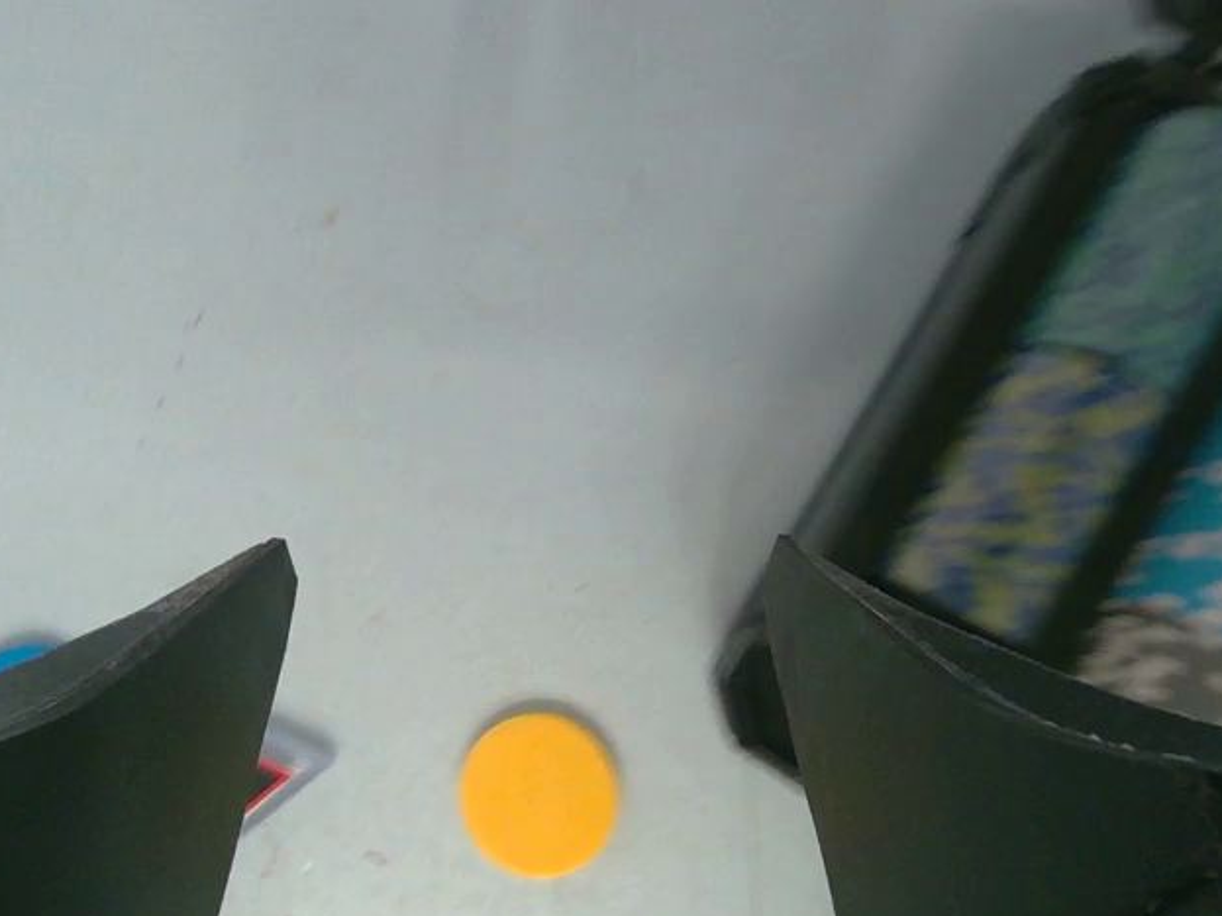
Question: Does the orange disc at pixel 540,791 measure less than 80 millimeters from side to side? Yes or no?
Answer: Yes.

